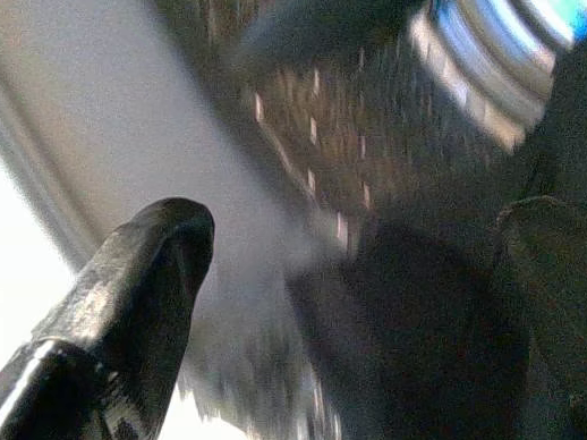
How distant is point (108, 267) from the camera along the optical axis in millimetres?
65

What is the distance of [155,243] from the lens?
71 mm

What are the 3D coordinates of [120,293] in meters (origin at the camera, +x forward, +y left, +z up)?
(0.061, 0.023, -0.010)

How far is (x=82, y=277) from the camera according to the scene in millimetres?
65

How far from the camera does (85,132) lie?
180mm

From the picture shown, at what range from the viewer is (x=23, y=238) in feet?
0.504

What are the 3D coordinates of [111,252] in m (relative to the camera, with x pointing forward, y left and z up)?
(0.069, 0.027, -0.005)

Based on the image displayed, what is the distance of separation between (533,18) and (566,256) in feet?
1.613

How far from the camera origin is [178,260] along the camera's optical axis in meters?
0.079

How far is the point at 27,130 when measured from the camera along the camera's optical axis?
6.54 inches

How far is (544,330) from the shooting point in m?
0.086

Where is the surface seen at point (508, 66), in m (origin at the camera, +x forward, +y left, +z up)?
(0.481, -0.226, 0.162)

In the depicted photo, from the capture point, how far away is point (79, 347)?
0.055m
